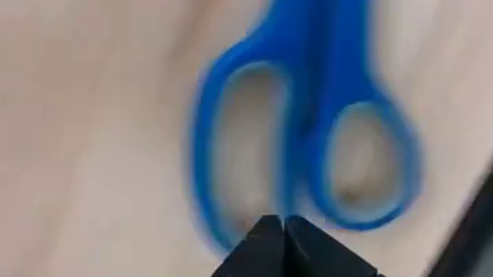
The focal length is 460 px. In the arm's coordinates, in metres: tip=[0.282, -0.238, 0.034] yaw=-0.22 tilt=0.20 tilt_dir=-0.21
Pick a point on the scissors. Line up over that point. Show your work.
Scissors: pixel (307, 41)
Going straight down, the gripper lands at: (251, 170)
Error right in the picture ~ 0.015 m
Error up in the picture ~ 0.041 m
Picture right, in the arm's axes = (cos(yaw), sin(yaw)) = (cos(-0.22), sin(-0.22)) = (0.976, -0.218)
Picture up, in the arm's axes = (-sin(yaw), cos(yaw)) = (0.218, 0.976)
Move = error right * picture right + error up * picture up = 0.015 * (0.976, -0.218) + 0.041 * (0.218, 0.976) = (0.024, 0.037) m
Target = tip + move = (0.282, -0.238) + (0.024, 0.037) = (0.306, -0.201) m
Distance to move = sqrt(0.024**2 + 0.037**2) = 0.044 m
Lined up before moving (within 0.02 m)? 0.044 >= 0.02, so no
